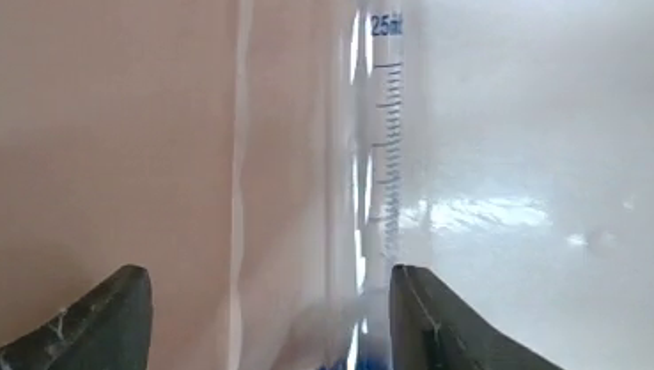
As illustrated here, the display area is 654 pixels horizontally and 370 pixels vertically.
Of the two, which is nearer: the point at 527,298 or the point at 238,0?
the point at 238,0

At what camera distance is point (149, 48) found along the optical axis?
14.6cm

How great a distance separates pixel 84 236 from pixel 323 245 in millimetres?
105

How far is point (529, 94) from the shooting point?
7.95 inches

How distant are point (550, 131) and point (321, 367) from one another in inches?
3.77

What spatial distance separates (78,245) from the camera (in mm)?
137

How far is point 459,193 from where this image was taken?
0.22 meters

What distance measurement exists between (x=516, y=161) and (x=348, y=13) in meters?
0.06

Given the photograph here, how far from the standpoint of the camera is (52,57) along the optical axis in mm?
124

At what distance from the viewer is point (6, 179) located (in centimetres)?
11.9

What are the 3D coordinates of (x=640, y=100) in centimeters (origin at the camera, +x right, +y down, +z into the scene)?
(7.8, -2.1, 19.3)

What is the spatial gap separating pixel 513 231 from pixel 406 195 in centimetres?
3.2

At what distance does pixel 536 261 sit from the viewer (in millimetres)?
216

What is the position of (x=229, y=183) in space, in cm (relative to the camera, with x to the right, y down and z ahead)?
(-2.4, 0.0, 18.4)

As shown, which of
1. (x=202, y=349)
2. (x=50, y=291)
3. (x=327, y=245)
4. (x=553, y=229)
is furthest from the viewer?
(x=327, y=245)

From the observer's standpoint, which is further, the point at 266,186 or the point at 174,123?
the point at 266,186

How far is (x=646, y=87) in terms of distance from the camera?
19.1 centimetres

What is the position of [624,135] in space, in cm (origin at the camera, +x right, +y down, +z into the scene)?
(7.6, -1.3, 19.7)

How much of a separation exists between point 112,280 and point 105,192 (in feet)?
0.06

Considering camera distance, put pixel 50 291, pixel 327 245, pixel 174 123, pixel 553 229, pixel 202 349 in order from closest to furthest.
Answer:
pixel 50 291 → pixel 174 123 → pixel 202 349 → pixel 553 229 → pixel 327 245

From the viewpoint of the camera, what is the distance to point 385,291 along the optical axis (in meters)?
0.24

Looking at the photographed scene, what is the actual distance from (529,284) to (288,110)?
0.08 m

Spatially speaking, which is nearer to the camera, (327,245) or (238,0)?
(238,0)
